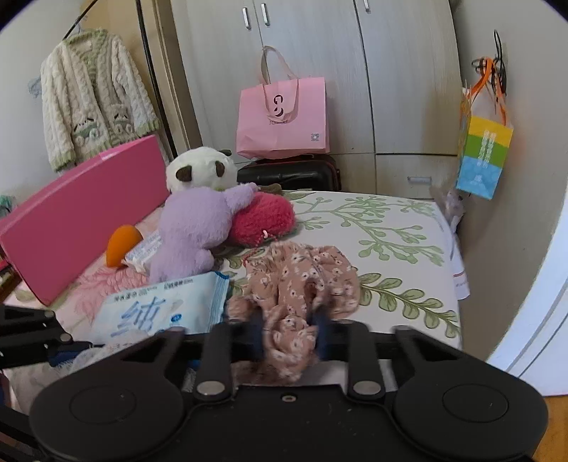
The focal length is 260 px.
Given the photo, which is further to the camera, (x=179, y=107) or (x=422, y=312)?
(x=179, y=107)

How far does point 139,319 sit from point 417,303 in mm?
193

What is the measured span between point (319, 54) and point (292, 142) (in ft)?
1.14

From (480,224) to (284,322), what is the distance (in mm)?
809

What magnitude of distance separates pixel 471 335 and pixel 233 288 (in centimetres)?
75.9

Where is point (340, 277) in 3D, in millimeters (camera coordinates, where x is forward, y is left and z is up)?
(142, -28, -14)

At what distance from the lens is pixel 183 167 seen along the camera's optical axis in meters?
0.25

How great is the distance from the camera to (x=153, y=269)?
21.0 cm

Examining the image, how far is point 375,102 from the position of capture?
2.549 ft

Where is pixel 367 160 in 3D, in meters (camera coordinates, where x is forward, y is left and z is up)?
(0.916, -0.298, 0.340)

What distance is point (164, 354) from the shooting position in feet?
0.23

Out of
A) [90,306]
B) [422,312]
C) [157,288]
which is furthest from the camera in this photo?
[90,306]

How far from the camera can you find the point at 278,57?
2.462ft

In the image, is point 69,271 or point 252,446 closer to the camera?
point 252,446

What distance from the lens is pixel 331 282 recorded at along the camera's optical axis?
0.14 metres

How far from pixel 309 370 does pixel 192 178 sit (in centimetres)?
21.4

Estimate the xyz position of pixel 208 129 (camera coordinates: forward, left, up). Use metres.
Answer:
(0.981, 0.332, 0.509)

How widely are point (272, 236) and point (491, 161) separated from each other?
52.5 centimetres

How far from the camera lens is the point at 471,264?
71.6 cm

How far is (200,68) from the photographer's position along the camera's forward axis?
2.686 ft

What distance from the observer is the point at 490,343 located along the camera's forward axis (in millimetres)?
492

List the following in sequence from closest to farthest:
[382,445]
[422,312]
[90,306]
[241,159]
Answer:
[382,445] → [422,312] → [90,306] → [241,159]

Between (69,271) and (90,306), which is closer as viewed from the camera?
(90,306)
